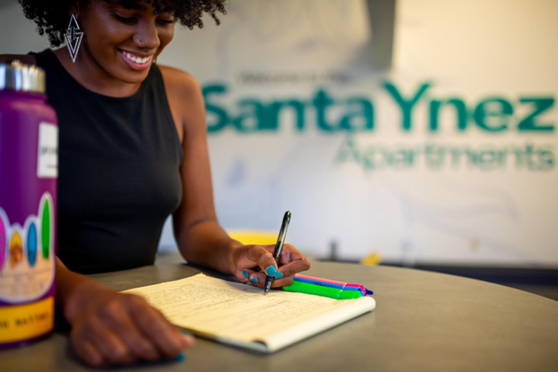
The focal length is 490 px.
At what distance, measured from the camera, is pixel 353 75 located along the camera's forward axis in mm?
3924

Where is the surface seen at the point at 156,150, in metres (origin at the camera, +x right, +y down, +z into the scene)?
(-0.31, -0.09, 1.24)

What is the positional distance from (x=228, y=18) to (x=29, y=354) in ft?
12.8

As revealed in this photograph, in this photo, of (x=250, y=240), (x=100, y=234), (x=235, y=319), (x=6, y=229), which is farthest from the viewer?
(x=250, y=240)

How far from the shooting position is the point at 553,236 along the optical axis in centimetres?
371

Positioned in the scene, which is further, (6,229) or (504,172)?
(504,172)

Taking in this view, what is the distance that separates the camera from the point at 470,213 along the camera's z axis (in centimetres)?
379

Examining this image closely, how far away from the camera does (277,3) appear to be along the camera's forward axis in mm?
4027

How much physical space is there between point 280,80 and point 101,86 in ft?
9.66

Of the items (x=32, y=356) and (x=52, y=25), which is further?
(x=52, y=25)

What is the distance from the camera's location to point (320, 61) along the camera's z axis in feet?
13.0

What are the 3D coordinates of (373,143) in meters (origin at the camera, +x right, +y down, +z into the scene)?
(0.75, -0.34, 3.88)

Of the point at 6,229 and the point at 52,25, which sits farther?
the point at 52,25

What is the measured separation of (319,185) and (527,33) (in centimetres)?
197

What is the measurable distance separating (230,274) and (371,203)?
2.99 m

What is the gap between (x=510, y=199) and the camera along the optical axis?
12.3ft

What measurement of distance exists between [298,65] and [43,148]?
11.8 ft

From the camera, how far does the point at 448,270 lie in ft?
12.3

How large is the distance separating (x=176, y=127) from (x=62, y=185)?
1.19 ft

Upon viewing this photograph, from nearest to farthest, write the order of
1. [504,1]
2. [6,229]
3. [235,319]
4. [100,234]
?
[6,229] < [235,319] < [100,234] < [504,1]

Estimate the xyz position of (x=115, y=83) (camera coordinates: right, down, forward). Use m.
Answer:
(-0.40, -0.25, 1.20)

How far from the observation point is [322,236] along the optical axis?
396 centimetres

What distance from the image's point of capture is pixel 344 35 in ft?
12.9
